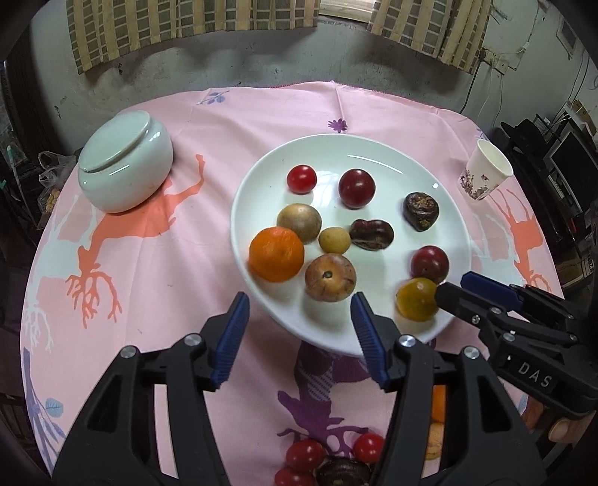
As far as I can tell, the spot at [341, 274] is 0.17 meters from the camera.
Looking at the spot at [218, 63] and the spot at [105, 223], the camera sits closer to the spot at [105, 223].
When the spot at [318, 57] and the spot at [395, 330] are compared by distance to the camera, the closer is the spot at [395, 330].
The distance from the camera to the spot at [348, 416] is 0.15 meters.
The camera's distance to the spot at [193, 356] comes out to 0.07 meters.
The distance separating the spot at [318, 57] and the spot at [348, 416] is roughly 0.96 meters.
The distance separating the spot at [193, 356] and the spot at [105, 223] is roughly 0.27 meters.
